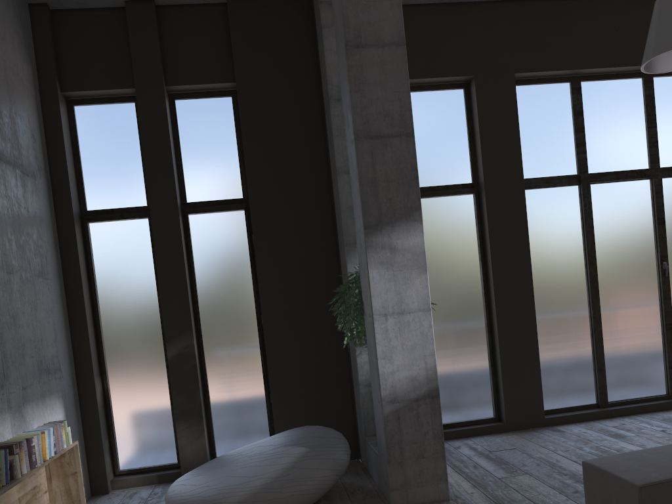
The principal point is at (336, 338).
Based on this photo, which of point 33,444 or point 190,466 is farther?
point 190,466

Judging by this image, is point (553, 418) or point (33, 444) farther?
point (553, 418)

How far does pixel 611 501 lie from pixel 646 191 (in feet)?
16.5

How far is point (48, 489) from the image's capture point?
4979 millimetres

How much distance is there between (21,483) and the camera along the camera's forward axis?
4.50 meters

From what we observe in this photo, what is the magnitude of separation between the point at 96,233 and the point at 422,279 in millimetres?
3762

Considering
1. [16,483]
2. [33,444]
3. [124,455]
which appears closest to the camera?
[16,483]

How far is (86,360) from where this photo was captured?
19.9 ft

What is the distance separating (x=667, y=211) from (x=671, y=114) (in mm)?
1228

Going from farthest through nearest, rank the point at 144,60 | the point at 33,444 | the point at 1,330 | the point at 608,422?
the point at 608,422 → the point at 144,60 → the point at 1,330 → the point at 33,444

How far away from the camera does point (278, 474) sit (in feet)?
15.3

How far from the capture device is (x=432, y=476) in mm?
4830

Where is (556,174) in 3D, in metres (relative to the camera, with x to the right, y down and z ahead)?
(2.74, -2.04, 7.17)

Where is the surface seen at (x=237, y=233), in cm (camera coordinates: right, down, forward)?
(-111, -119, 653)

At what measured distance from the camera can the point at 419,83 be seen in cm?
684

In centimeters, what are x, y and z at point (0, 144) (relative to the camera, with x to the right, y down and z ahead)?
(-281, -163, 482)

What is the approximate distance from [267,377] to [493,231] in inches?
126

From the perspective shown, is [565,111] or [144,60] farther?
[565,111]

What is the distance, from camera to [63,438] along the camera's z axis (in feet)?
15.6

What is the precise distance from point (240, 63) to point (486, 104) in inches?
114

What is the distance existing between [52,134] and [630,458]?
611 cm

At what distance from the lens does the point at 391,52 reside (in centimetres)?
466

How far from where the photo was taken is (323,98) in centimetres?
612
